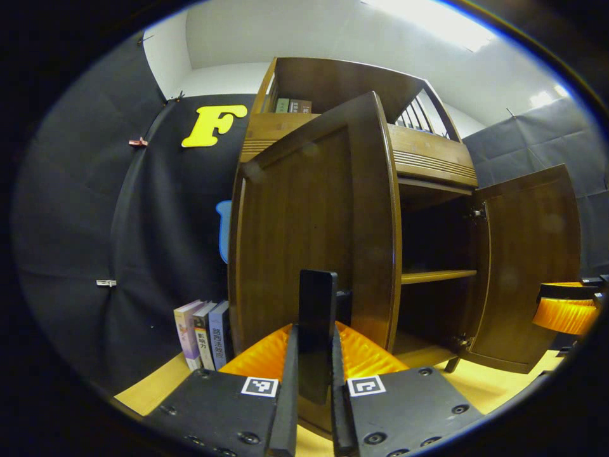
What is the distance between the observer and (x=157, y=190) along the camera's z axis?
71.1 cm

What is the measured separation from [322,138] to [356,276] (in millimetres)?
162

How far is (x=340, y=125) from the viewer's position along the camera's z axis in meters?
0.183

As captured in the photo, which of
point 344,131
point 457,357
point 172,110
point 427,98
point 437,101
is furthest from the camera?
point 427,98

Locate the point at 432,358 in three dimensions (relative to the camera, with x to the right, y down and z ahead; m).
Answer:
(0.334, 0.391, 0.348)

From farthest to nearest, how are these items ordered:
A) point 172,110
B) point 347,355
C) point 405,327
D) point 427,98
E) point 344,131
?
point 427,98 → point 172,110 → point 405,327 → point 344,131 → point 347,355

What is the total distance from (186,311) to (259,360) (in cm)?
47.0

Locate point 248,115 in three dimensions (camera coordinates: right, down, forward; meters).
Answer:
(-0.289, -0.657, 0.863)

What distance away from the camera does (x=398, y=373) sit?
60mm

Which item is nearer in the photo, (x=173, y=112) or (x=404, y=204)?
(x=404, y=204)

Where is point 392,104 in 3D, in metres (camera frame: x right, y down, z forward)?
(0.386, -0.632, 0.685)

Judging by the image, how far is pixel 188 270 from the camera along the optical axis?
0.720 m

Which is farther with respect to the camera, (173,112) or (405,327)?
(173,112)

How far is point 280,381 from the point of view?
67mm

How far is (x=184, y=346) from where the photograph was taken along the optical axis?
0.401m

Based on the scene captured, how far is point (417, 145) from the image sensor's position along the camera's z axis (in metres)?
0.379

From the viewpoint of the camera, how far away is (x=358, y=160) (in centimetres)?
16.4

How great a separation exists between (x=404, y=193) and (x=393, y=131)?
0.579ft

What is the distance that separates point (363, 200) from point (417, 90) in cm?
84.7

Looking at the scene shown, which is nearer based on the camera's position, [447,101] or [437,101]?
[437,101]

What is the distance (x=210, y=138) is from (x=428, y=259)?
1.072 m

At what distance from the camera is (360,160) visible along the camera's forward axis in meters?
0.162

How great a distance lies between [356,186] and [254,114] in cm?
36.7
